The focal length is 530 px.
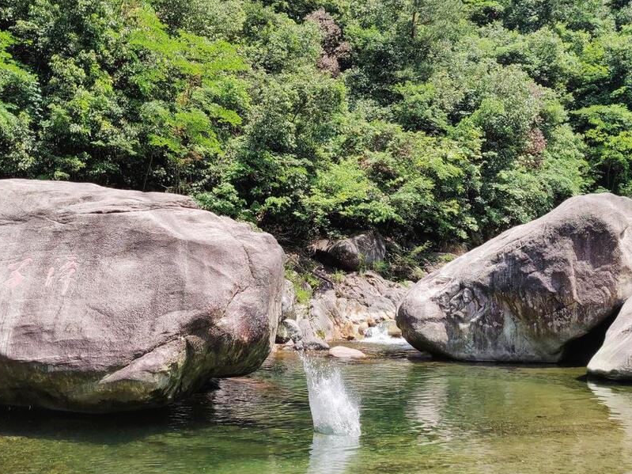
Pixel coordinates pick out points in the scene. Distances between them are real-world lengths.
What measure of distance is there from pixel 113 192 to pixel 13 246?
162 cm

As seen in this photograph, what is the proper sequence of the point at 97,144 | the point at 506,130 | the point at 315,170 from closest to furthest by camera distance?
the point at 97,144
the point at 315,170
the point at 506,130

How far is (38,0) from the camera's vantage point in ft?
62.2

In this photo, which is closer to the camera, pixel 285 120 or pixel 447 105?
pixel 285 120

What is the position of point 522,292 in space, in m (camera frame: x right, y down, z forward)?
(5.16, 1.38, 13.37)

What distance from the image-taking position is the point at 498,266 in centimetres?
1385

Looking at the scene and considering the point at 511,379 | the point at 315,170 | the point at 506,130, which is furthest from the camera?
the point at 506,130

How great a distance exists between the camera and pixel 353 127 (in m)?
24.5

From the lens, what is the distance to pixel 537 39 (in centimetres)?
3301

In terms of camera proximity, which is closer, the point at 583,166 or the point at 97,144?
the point at 97,144

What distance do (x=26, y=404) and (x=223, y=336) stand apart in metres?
3.02

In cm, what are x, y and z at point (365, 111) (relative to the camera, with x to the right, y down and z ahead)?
(262, -663, 2775)

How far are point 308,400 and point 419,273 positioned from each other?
14118 mm

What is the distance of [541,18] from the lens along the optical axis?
127ft

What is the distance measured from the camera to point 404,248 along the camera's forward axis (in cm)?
2418

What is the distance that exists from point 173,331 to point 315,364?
7023mm

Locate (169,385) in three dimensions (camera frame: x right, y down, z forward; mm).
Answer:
(-1973, 1999, 7220)

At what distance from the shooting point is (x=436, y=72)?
29405 millimetres

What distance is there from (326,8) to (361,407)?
29.8 meters

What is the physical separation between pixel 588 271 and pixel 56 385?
11843mm

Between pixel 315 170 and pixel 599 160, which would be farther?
pixel 599 160

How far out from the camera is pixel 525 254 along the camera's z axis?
44.1ft

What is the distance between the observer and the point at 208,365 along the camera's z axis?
25.3 feet
